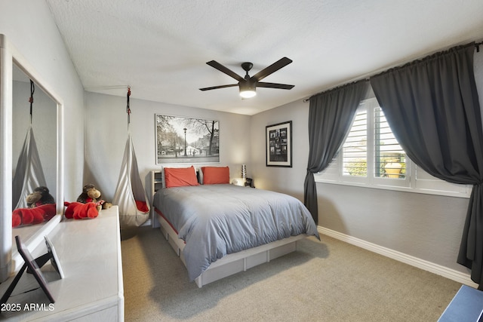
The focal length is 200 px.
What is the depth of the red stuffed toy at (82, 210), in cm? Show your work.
Edge pixels: (64, 210), (99, 211)
Physical size ≈ 29.3 cm
Size in the image = √((99 - 64)² + (211 - 210)²) = 35 px
Depth = focal length · physical size / size in the image = 200 · 29.3 / 35 = 167.4 cm
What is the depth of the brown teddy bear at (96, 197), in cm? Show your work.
Edge pixels: (79, 195), (112, 205)
Physical size ≈ 36.6 cm
Size in the image = √((112 - 79)² + (205 - 195)²) = 34 px
Depth = focal length · physical size / size in the image = 200 · 36.6 / 34 = 215.3 cm
